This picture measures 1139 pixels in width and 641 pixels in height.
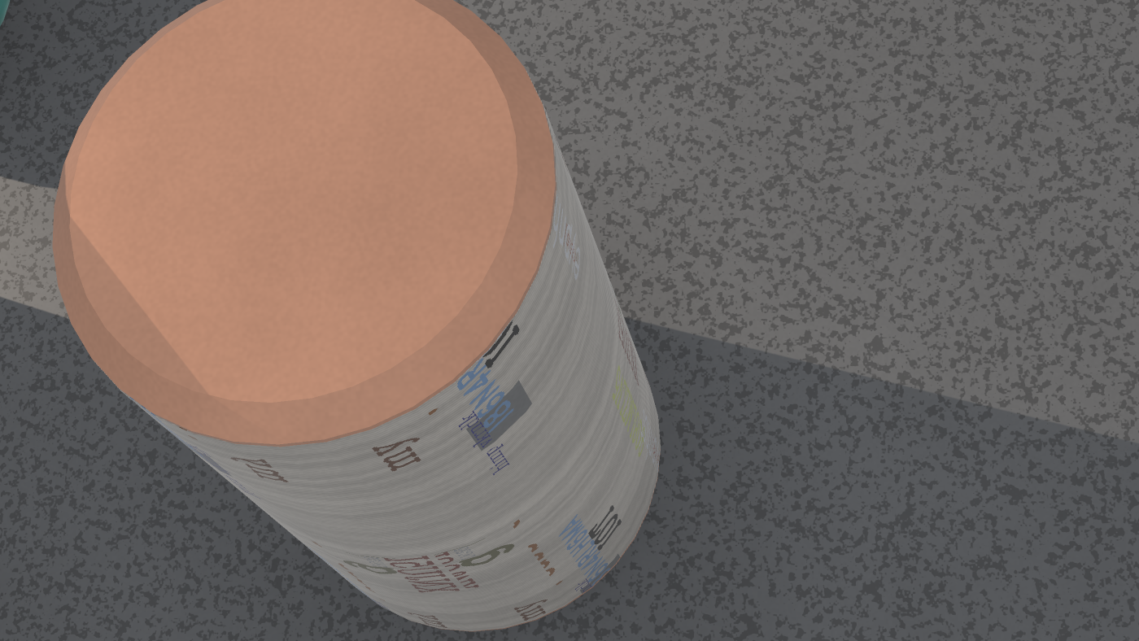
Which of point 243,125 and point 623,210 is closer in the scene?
point 243,125

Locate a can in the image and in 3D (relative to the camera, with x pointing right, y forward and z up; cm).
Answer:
(365, 298), at (-2.5, 23.0, 0.3)

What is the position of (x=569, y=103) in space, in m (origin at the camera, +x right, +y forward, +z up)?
(0.000, 0.373, 0.043)

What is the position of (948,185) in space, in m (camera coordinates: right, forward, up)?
(0.071, 0.355, 0.025)

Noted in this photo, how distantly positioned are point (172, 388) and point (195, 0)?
184 mm

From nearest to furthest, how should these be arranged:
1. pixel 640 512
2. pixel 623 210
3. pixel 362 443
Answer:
pixel 362 443, pixel 640 512, pixel 623 210

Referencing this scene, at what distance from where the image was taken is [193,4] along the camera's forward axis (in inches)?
15.58

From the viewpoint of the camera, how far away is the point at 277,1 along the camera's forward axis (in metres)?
0.25

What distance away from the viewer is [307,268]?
9.17 inches

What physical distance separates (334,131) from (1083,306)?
0.16 meters

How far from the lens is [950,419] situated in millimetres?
339

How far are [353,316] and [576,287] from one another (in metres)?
0.04

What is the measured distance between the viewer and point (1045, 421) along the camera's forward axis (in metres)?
0.34

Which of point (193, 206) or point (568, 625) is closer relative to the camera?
point (193, 206)

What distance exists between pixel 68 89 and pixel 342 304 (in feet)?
0.61

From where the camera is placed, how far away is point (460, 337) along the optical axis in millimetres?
228

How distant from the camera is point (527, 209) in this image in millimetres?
233

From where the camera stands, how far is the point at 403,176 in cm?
23.5
